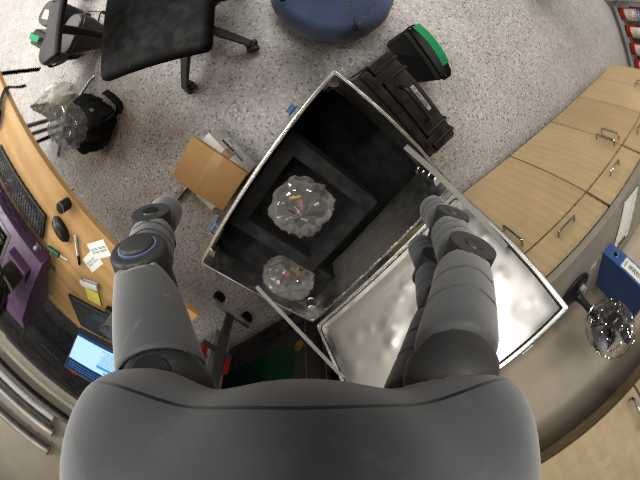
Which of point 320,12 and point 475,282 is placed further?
point 320,12

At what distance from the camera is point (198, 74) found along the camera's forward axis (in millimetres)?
905

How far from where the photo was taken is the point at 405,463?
19 mm

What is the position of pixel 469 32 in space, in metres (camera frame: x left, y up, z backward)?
(-0.829, 1.151, -0.817)

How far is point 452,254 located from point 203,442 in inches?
3.69

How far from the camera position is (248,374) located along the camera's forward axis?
1.557 m

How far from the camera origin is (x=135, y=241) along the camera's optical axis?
0.257 ft

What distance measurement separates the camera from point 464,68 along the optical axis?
93.8 centimetres

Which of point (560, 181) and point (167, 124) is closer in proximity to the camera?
point (560, 181)

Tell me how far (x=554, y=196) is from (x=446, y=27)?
1.016m

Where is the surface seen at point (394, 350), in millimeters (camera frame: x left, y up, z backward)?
(-258, -383, -759)

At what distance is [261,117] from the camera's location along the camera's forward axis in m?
1.059

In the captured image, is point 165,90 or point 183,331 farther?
point 165,90

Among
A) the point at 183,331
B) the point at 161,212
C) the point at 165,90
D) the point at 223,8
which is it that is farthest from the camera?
the point at 165,90

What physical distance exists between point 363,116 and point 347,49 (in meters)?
0.473

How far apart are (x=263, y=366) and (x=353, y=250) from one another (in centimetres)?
112.1

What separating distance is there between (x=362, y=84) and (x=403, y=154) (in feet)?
1.034

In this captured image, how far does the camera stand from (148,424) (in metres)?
0.023

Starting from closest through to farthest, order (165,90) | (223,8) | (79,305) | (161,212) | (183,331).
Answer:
(183,331)
(161,212)
(79,305)
(223,8)
(165,90)

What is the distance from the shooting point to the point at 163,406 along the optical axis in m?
0.027

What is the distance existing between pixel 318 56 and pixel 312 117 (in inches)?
17.71

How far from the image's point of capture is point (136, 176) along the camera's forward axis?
1.126m

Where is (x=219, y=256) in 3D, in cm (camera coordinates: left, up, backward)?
(38.9, -6.4, -88.9)
